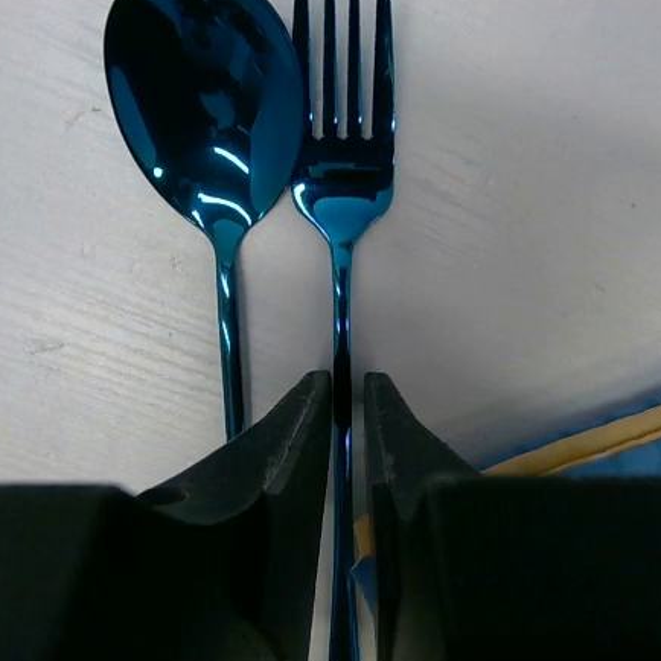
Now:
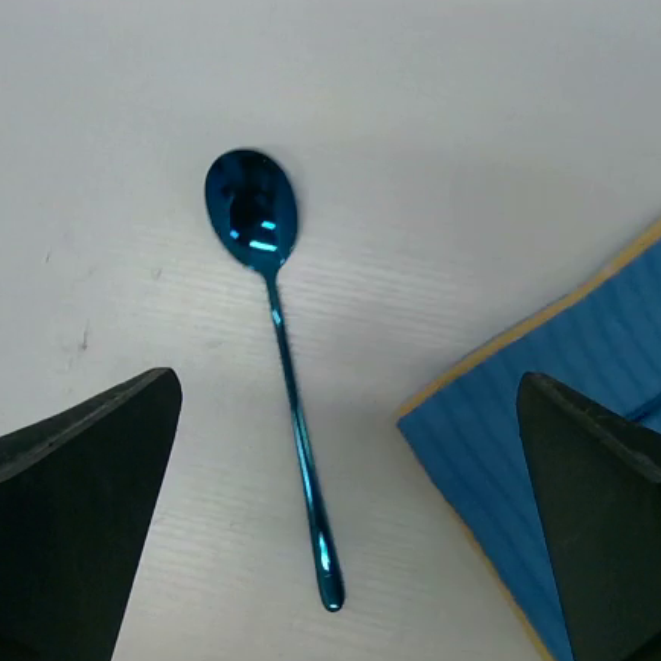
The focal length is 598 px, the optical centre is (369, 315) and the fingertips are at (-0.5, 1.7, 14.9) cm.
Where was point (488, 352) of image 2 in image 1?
[585, 451]
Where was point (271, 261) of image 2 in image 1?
[232, 221]
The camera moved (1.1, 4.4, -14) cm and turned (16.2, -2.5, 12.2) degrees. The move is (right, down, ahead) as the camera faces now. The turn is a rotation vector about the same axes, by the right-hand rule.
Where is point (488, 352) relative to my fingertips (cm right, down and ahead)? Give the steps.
In image 1: (585, 451)
Lens distortion: small
Corrected for the turn = (585, 451) rotated by (-16.2, 2.5, -12.2) degrees = (685, 589)
Shift in y = 589 − 352 = 237 px
Pixels from centre = 589 − 315 = 274 px
Depth = (focal length × move down − pixels from centre × move ahead) ÷ shift = (598 × 4.4 − 274 × (-14)) ÷ 237 = (2631.2 − (-3836)) ÷ 237 = 6467.2 ÷ 237 = 27.3 cm
Right of the camera = (x − centre x) × depth ÷ focal length = (488 − 369) × 27.3 ÷ 598 = 5.4 cm
Down from the camera = (y − centre y) × depth ÷ focal length = (352 − 315) × 27.3 ÷ 598 = 1.7 cm
Offset = (right, down, depth) − fingertips = (5.4, 1.7, 27.3) − (-0.5, 1.7, 14.9) = (5.9, 0.0, 12.4) cm
Would closing now pinch that exact spot? no
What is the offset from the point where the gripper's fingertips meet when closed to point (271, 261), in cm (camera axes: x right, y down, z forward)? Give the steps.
In image 1: (232, 221)
Lens distortion: small
Corrected for the turn = (232, 221) rotated by (-16.2, 2.5, -12.2) degrees = (260, 418)
Shift in y = 418 − 261 = 157 px
Pixels from centre = 418 − 315 = 103 px
Depth = (focal length × move down − pixels from centre × move ahead) ÷ shift = (598 × 4.4 − 103 × (-14)) ÷ 157 = (2631.2 − (-1442)) ÷ 157 = 4073.2 ÷ 157 = 25.9 cm
Right of the camera = (x − centre x) × depth ÷ focal length = (271 − 369) × 25.9 ÷ 598 = -4.2 cm
Down from the camera = (y − centre y) × depth ÷ focal length = (261 − 315) × 25.9 ÷ 598 = -2.3 cm
Offset = (right, down, depth) − fingertips = (-4.2, -2.3, 25.9) − (-0.5, 1.7, 14.9) = (-3.7, -4.0, 11.0) cm
Would closing now pinch that exact spot? no
